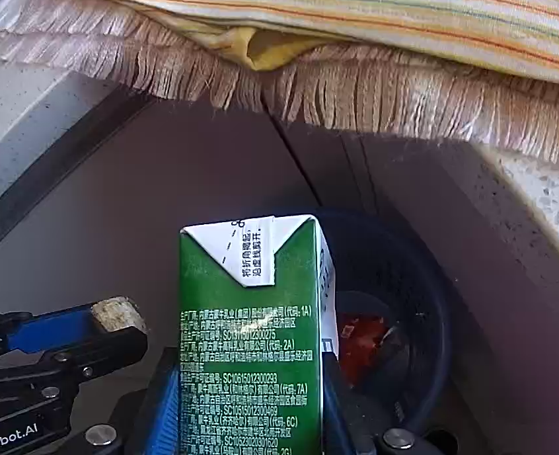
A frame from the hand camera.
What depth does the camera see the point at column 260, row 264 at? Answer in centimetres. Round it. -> Around 11 cm
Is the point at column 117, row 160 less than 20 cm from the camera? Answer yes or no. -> No
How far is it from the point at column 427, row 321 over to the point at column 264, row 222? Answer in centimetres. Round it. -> Around 30 cm
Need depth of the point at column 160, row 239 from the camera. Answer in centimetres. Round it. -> Around 39 cm
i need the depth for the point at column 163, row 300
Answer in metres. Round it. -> Around 0.48 m
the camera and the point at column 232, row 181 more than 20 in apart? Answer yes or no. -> No
